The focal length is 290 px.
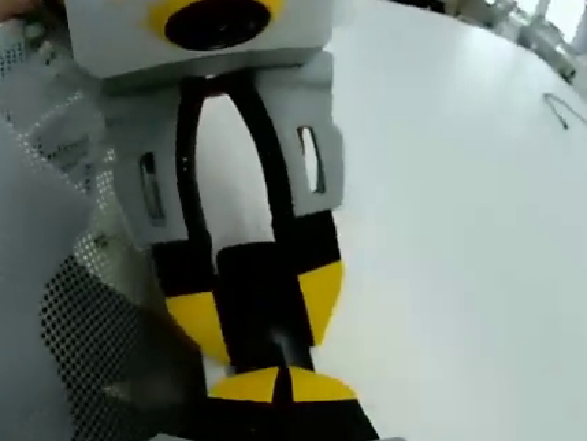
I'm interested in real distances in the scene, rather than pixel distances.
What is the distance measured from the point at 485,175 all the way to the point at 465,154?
0.093 ft

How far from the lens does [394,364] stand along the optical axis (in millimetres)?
139

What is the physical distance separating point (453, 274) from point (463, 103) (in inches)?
9.49

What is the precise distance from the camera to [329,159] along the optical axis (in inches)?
4.19

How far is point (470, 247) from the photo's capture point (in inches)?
7.21

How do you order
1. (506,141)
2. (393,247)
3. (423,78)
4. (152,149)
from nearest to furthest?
(152,149)
(393,247)
(506,141)
(423,78)

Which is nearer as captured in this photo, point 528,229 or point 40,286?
point 40,286

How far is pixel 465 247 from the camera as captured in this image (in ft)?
0.60

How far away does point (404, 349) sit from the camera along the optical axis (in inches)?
5.64

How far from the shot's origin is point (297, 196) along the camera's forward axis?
0.350 ft

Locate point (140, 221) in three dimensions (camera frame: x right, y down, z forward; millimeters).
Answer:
(-56, 0, 95)

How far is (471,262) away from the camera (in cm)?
17.6

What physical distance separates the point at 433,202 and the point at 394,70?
204 millimetres

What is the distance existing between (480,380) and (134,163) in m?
0.21

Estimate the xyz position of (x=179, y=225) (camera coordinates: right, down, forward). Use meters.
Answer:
(-0.041, 0.002, 0.099)

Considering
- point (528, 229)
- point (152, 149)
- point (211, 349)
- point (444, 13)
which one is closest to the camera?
point (152, 149)

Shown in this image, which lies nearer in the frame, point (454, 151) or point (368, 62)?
point (454, 151)

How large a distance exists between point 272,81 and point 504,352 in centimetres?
20.8

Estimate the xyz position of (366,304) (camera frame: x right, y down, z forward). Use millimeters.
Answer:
(42, 48, 156)

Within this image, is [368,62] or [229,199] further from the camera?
[368,62]

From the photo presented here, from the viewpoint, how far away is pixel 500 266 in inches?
6.94

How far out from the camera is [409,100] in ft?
0.90

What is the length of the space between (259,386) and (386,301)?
0.321 feet
